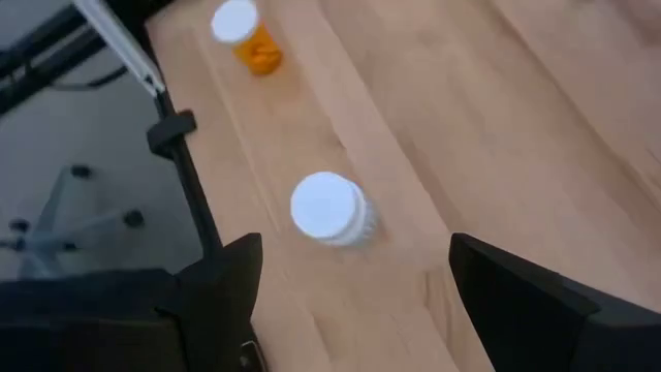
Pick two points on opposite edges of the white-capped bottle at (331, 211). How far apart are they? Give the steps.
Physical size: about 4.3 cm
Edge pixels: (318, 241), (347, 179)
Apparent size = sqrt((347 - 318)^2 + (241 - 179)^2) = 68 px
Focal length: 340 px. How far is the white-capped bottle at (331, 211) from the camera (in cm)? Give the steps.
Depth = focal length * physical size / apparent size = 340 * 4.3 / 68 = 21.5 cm
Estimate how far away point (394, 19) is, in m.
0.332
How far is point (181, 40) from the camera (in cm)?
40.1
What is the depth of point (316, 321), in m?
0.292
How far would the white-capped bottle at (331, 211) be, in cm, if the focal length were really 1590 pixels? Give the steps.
Depth = focal length * physical size / apparent size = 1590 * 4.3 / 68 = 100.5 cm
